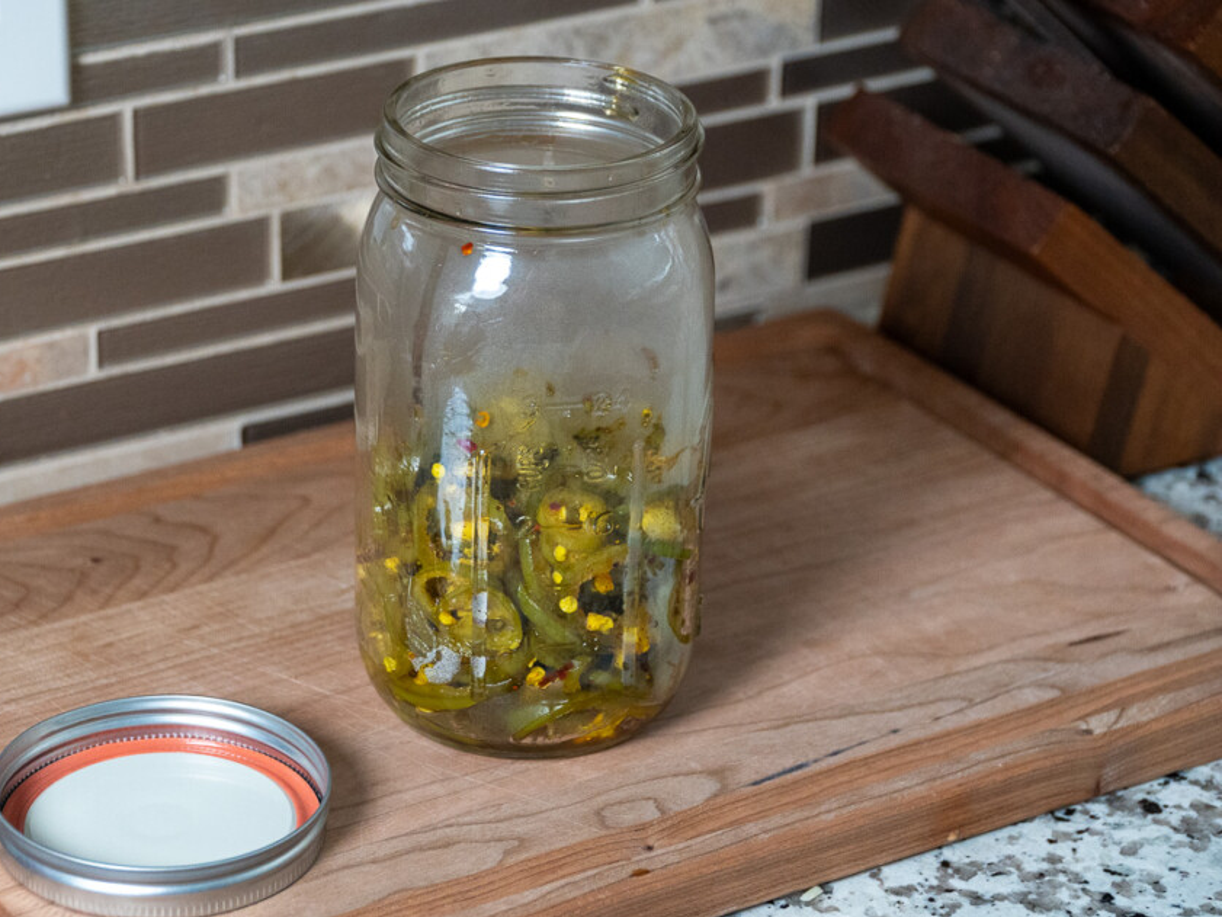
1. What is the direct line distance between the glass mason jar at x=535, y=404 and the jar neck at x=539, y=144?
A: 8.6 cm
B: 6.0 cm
A
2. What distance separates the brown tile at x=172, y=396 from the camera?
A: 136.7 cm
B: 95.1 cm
B
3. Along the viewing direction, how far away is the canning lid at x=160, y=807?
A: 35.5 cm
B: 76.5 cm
B
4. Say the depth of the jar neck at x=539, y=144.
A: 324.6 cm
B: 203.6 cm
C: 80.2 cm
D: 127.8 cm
C
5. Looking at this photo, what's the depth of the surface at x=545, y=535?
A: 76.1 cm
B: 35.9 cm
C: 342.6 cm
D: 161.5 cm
A
